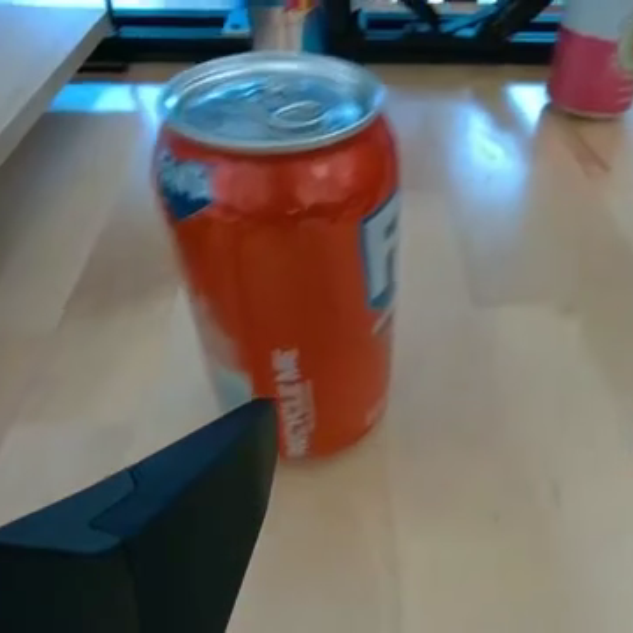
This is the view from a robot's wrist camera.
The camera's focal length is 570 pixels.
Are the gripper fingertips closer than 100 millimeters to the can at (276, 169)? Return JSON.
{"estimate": true}
